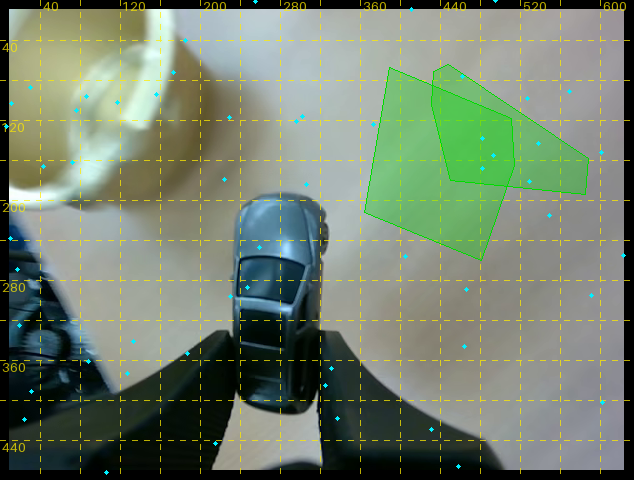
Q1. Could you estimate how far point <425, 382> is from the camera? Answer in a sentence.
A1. I'd estimate 14.5 cm.

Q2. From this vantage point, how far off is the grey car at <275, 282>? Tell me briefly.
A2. Around 9.9 cm.

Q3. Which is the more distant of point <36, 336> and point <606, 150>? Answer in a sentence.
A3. Point <36, 336> is deeper.

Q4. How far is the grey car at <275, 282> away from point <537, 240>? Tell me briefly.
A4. 9.8 cm or so.

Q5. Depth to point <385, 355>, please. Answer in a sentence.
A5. I'd say 14.9 cm.

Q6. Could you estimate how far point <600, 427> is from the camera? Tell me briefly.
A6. Depth: 12.9 cm.

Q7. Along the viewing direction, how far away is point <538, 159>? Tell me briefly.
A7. Estimated at 13.3 cm.

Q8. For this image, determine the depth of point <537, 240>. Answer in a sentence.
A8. Point <537, 240> sits about 13.4 cm away.

